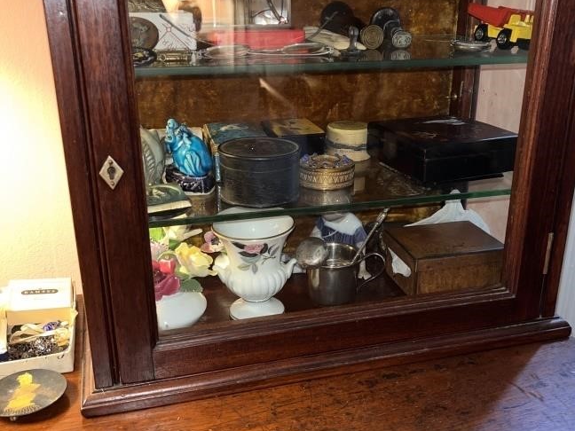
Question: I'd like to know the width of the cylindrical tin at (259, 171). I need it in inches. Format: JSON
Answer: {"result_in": 3.2}

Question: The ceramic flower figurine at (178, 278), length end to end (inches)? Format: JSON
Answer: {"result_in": 4.1}

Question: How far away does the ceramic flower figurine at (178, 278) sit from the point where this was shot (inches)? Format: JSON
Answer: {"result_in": 37.3}

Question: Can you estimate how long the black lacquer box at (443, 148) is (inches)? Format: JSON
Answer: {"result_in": 6.5}

